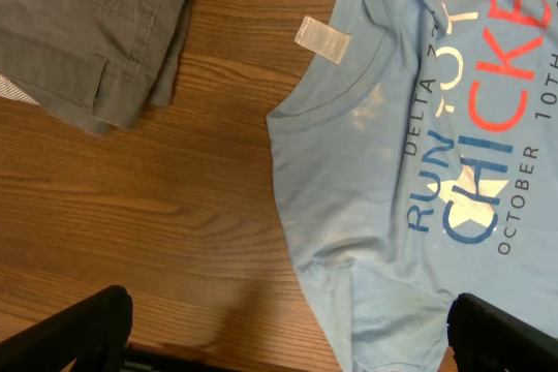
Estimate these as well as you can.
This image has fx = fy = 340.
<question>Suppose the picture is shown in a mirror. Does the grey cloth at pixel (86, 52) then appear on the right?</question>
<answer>yes</answer>
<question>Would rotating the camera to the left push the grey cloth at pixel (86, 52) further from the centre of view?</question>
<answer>no</answer>
